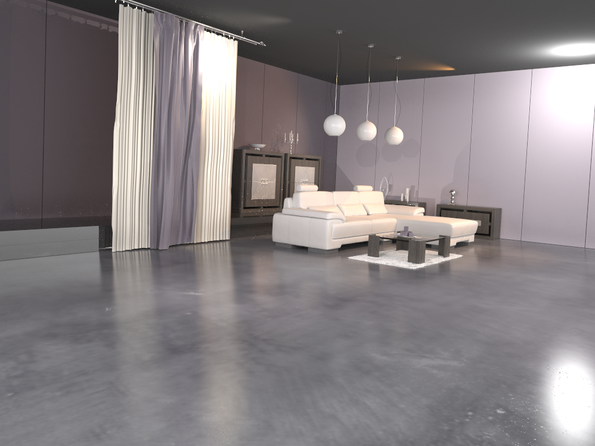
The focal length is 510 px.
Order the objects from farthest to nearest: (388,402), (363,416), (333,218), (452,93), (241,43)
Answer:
(452,93)
(241,43)
(333,218)
(388,402)
(363,416)

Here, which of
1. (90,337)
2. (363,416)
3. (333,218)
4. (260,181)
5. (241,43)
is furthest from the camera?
(260,181)

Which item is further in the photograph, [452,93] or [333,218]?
[452,93]

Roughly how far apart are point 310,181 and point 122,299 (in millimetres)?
6502

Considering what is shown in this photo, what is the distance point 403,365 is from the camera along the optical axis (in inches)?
110

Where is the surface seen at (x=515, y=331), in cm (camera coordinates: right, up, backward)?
(149, -92, -351)

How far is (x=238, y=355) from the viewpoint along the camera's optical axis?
2.83 metres

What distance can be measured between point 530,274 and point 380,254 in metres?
1.78

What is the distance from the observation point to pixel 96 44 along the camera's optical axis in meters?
6.88

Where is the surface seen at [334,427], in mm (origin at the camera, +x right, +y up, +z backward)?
(148, -924, -2069)

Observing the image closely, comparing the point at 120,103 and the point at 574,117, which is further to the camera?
the point at 574,117

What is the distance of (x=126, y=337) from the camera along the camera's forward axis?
3.04m

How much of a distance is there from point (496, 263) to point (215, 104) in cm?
423

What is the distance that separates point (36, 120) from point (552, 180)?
794cm

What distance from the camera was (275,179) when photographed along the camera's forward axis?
929 centimetres

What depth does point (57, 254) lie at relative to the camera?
5.62 meters

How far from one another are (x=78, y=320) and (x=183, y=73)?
155 inches

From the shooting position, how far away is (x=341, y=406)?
7.42 feet

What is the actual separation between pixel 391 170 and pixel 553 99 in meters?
3.26

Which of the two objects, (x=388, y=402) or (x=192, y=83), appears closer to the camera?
(x=388, y=402)

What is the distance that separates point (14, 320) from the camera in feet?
10.7

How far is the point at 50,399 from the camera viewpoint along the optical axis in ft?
7.20

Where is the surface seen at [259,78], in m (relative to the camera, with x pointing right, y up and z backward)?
(-0.69, 2.17, -9.38)
